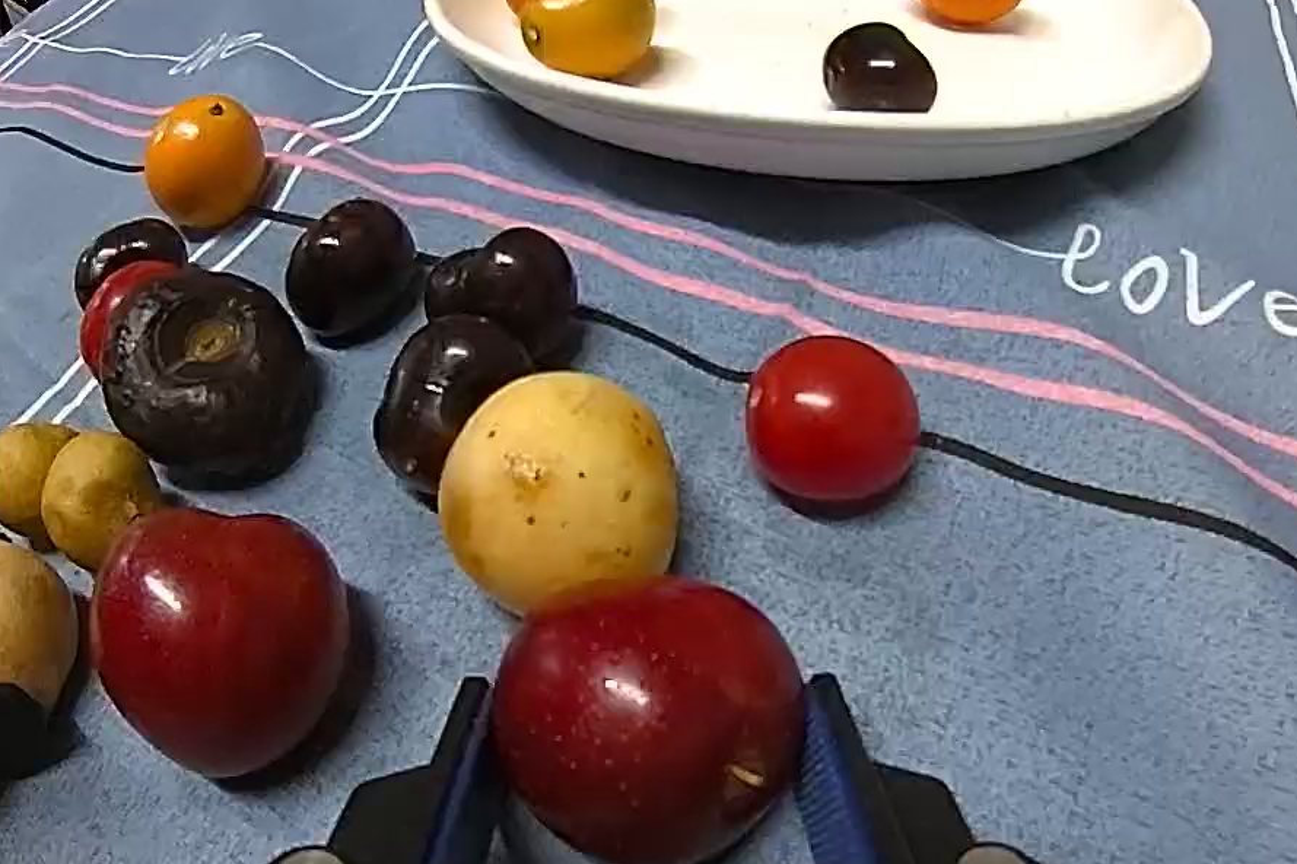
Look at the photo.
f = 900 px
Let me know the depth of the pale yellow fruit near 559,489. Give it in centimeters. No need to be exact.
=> 12
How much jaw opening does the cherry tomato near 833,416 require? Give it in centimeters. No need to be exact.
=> 3
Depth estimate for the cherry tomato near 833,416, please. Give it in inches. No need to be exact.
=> 6
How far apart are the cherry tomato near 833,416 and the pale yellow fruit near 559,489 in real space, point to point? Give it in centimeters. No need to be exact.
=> 5
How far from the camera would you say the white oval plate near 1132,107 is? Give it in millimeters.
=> 177
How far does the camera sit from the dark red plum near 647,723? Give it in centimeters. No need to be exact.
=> 10
